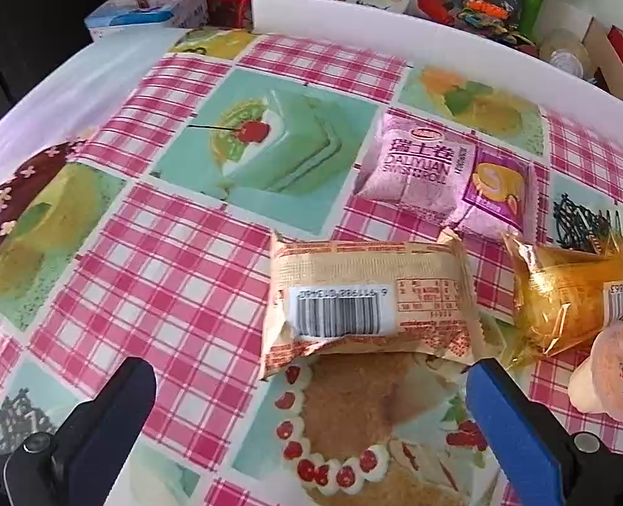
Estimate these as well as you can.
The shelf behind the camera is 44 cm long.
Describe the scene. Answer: Several wrapped snack packets lie on a tablecloth with pink checks and pictures of cakes and fruit. Two dark gripper fingers reach in from the bottom of the view, and more items are gathered beyond the table's far edge.
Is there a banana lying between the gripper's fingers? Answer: No, there is no banana between the gripper's fingers.
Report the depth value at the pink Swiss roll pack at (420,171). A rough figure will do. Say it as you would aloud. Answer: nineteen centimetres
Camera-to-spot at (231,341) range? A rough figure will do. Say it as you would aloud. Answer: seventeen centimetres
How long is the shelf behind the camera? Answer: The shelf behind the camera is 44 cm long.
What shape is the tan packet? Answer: The tan packet is roughly rectangular.
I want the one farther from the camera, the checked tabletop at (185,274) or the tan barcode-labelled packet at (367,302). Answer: the checked tabletop
